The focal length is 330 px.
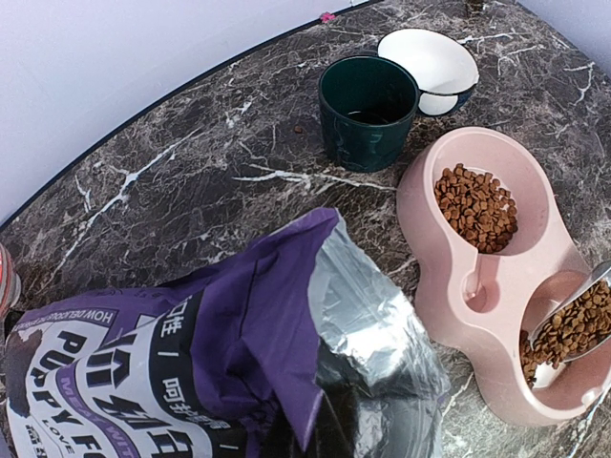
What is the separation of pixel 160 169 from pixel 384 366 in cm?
31.1

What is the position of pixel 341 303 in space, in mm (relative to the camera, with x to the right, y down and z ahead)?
(22, 37, 164)

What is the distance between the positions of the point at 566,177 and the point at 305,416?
411 millimetres

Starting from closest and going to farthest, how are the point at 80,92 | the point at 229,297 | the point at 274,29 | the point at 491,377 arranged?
the point at 229,297 < the point at 491,377 < the point at 80,92 < the point at 274,29

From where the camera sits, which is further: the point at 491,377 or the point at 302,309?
the point at 491,377

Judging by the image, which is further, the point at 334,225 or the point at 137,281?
the point at 137,281

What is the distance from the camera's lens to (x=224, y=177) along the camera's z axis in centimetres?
33.7

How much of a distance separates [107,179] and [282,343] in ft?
1.20

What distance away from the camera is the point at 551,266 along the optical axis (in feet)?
0.72

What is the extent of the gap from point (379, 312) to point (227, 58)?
16.49 inches

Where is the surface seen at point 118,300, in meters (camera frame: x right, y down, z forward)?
(-0.103, 0.040, 0.166)

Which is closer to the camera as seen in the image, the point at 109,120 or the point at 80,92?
the point at 80,92

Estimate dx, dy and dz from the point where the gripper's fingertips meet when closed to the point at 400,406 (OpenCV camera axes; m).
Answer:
(0.057, 0.048, 0.072)

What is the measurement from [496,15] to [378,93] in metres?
0.38

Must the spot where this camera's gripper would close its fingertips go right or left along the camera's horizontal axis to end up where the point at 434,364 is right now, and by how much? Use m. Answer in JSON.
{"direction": "right", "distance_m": 0.077}

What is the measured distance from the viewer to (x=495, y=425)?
224 mm

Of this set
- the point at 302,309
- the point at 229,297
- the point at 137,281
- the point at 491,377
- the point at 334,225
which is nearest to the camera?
the point at 302,309

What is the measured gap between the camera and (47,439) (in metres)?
0.10

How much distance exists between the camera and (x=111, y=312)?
156 mm

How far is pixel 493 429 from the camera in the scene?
22.3 cm

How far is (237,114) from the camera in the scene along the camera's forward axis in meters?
0.37

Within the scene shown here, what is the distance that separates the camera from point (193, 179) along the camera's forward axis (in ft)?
1.12

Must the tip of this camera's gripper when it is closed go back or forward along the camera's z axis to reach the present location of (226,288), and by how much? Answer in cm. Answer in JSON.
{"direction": "forward", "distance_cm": 2.9}

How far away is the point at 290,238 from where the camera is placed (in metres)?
0.14

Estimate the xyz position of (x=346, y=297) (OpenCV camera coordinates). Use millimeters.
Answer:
(25, 34, 164)

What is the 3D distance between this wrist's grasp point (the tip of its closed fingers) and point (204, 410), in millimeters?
35

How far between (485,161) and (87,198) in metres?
0.46
